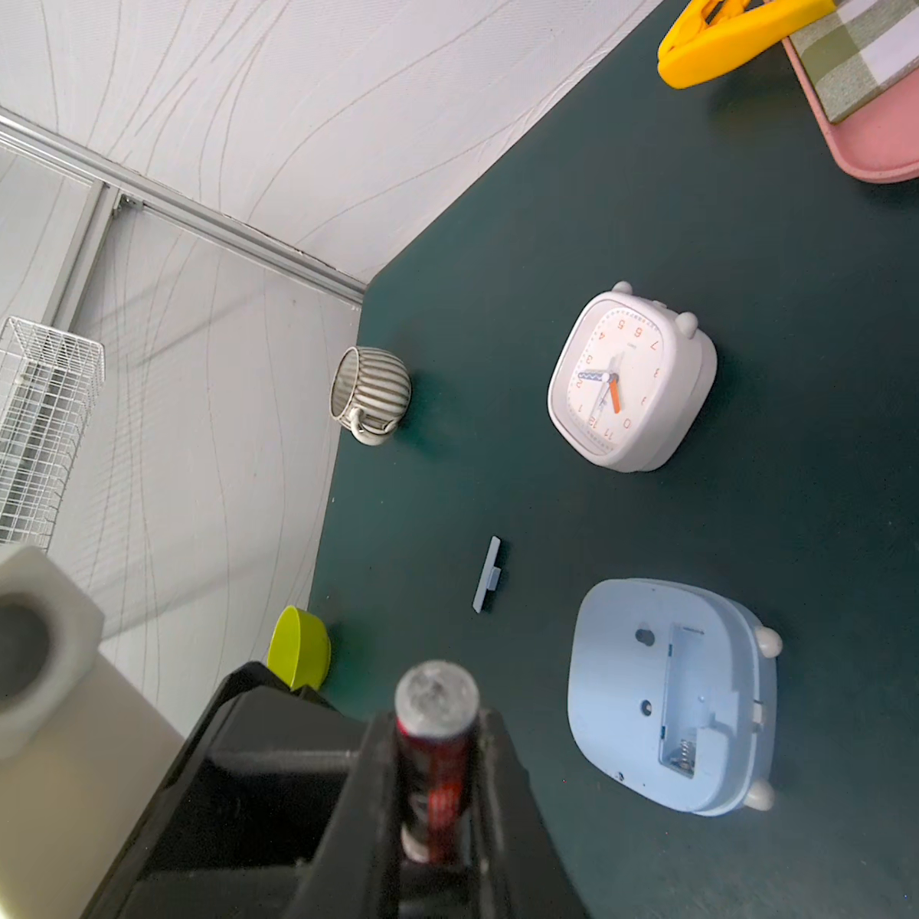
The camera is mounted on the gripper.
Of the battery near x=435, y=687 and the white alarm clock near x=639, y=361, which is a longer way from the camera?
The white alarm clock
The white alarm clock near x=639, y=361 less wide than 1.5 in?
No
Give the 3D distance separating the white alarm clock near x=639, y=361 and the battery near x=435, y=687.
256 mm
